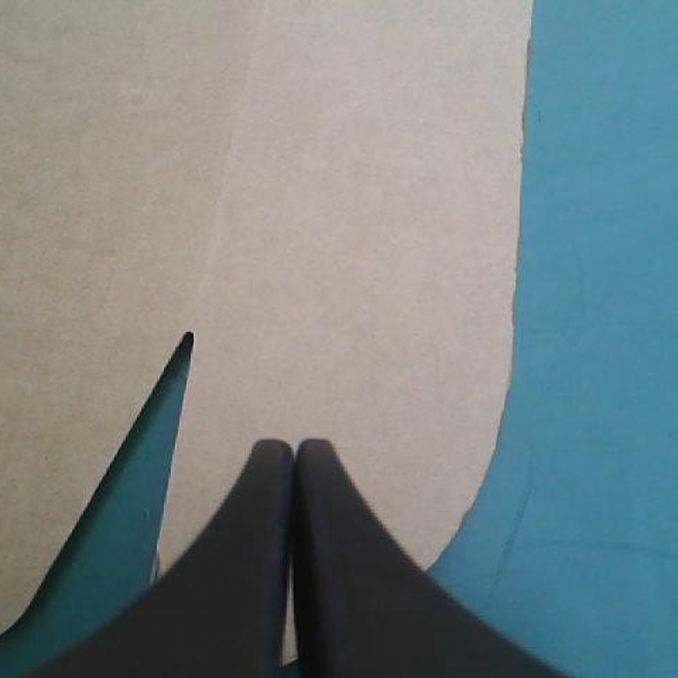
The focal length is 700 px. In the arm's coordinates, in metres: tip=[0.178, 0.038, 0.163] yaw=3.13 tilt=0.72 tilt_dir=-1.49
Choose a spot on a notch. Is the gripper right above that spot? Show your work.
Notch: pixel (167, 383)
Spot straight below the gripper: (308, 516)
Offset right in the image ≈ -0.042 m
Offset up in the image ≈ 0.037 m
Image right, in the arm's axes = (cos(yaw), sin(yaw)) = (cos(3.13), sin(3.13)) = (-1.000, 0.012)
Image up, in the arm's axes = (-sin(yaw), cos(yaw)) = (-0.012, -1.000)
Move = offset right × image right + offset up × image up = -0.042 × (-1.000, 0.012) + 0.037 × (-0.012, -1.000) = (0.042, -0.038) m
Goal = tip + move = (0.178, 0.038) + (0.042, -0.038) = (0.220, 0.000) m
Distance to move = √(0.042² + (-0.038)²) = 0.057 m
Lined up (within 0.02 m)? 0.057 ≥ 0.02, so no
